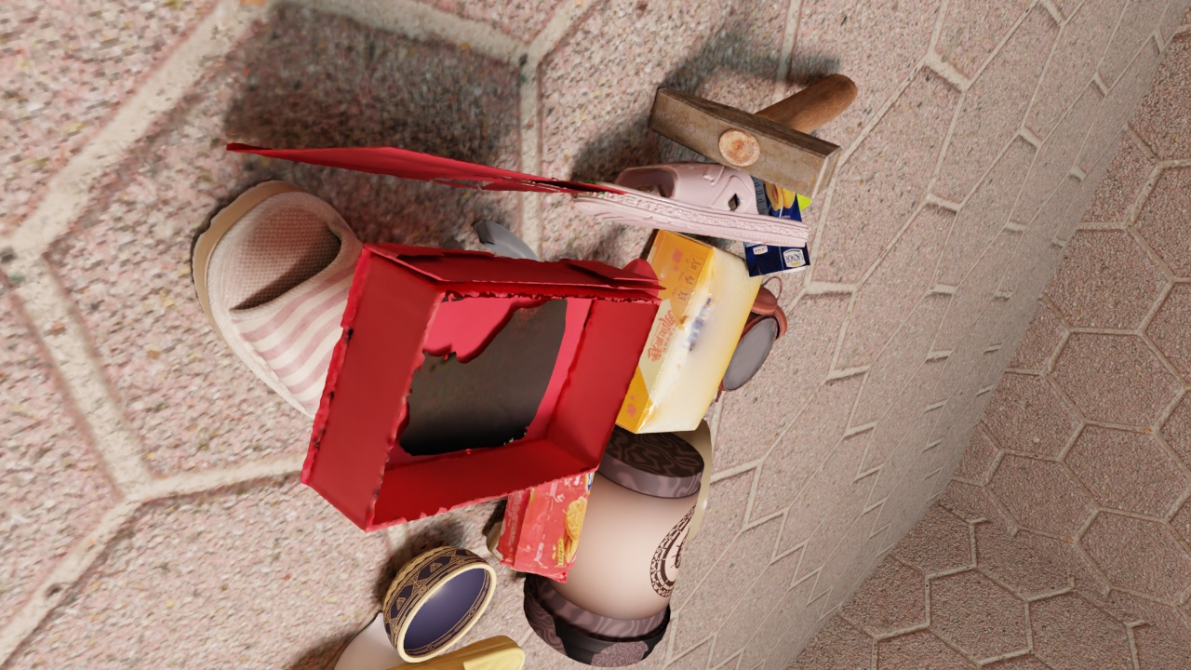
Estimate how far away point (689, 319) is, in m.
0.83
